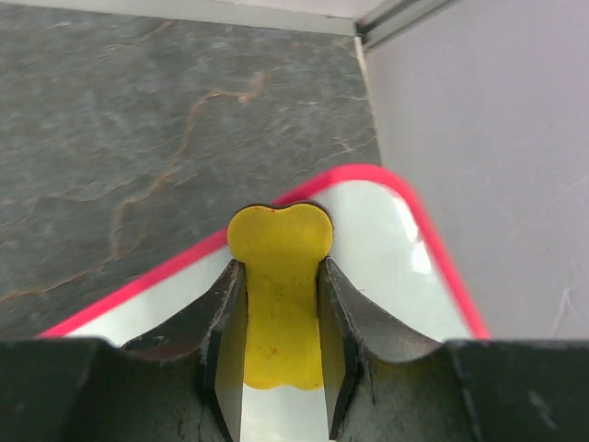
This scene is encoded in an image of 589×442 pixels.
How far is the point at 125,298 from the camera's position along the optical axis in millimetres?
166

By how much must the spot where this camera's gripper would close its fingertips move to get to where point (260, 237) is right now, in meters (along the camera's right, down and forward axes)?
(-0.008, -0.012, -0.013)

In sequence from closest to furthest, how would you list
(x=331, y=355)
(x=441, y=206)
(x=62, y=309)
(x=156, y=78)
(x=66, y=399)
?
1. (x=66, y=399)
2. (x=331, y=355)
3. (x=62, y=309)
4. (x=156, y=78)
5. (x=441, y=206)

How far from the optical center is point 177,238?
0.30 m

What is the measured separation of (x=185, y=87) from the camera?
30.7 cm

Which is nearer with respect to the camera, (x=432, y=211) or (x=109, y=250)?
(x=109, y=250)

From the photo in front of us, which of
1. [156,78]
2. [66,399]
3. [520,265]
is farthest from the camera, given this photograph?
[520,265]

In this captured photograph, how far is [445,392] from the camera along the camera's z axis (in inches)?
1.50

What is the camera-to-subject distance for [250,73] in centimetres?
34.0

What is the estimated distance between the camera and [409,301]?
0.15 meters

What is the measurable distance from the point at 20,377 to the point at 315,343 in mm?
117

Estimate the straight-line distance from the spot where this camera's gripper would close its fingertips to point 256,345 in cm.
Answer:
3.0

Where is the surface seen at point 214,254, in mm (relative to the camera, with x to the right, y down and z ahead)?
(-32, 14, 161)

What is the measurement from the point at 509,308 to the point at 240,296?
0.37m

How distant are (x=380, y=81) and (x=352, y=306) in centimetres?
42.5

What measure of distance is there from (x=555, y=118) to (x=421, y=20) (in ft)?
0.55

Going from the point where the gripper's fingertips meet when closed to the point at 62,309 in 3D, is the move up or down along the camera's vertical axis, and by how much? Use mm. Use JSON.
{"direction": "down", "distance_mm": 40}

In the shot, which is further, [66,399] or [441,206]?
[441,206]

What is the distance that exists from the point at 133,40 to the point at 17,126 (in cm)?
10.1

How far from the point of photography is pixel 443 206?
43.3 centimetres

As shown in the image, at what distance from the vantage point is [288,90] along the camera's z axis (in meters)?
0.36

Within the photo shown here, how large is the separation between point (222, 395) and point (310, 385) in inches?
3.01

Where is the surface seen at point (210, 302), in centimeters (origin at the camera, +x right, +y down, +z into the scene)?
(-2.1, 2.0, 9.9)

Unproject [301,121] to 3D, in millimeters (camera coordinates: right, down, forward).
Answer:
(6, -92, 367)

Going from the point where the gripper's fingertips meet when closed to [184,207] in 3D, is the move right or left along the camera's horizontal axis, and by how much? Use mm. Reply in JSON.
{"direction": "left", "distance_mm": 80}

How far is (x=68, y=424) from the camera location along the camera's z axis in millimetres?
30

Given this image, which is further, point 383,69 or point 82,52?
point 383,69
